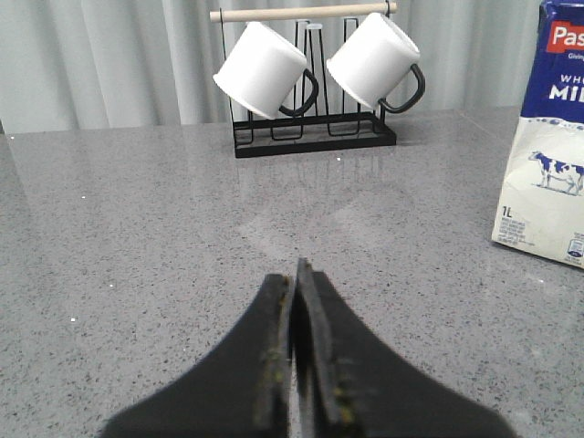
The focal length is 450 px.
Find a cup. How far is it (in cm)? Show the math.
Pixel: (265, 66)
Endpoints: (232, 50), (312, 105)
Size in the image = √((312 − 232)² + (105 − 50)²) = 97 px
Real size ≈ 12.3 cm
Distance from the camera = focal length × real size ÷ size in the image = 450 × 12.3 ÷ 97 = 57.1 cm
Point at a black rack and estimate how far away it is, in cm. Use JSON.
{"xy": [327, 131], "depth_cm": 69.0}
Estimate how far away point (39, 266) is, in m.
0.385
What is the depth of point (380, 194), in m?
0.485
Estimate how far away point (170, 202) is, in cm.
48.9
